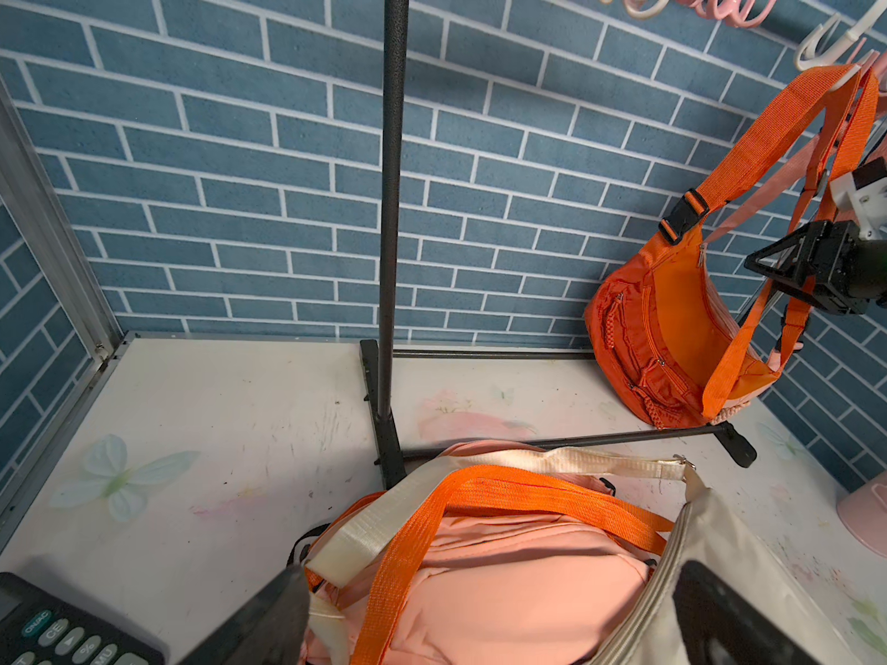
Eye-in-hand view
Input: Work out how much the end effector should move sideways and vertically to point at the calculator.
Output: left 337 millimetres, then down 215 millimetres
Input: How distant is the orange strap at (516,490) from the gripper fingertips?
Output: 238 millimetres
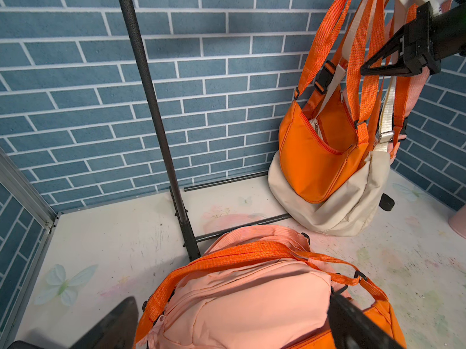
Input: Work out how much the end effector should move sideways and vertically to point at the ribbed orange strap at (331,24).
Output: right 173 millimetres, then up 171 millimetres
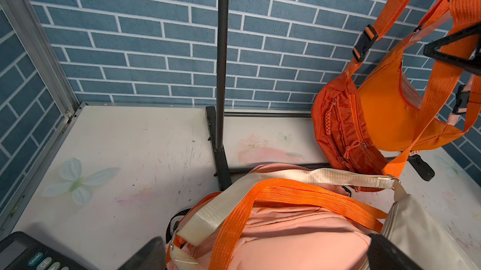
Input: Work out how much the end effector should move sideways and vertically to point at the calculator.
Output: left 332 millimetres, then down 203 millimetres
